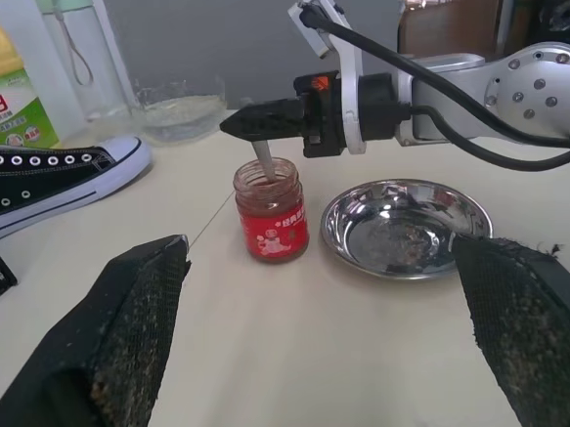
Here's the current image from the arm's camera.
[request] What distance separates the spoon at <262, 156> from the jam at <271, 214> in centimeters?
[reply] 4.6
[request] Compared with pixel <563, 295>, is the jam at <271, 214> farther from the camera? Answer yes or no.
[reply] Yes
[request] What's the range from the camera to pixel <82, 313> in centimeters?
[reply] 6.3
[request] Report the depth value at pixel <94, 151>. Measure in centimeters.
[reply] 48.8
[request] Guess how far the spoon at <262, 156> is from the lens. Measure in centimeters.
[reply] 30.3
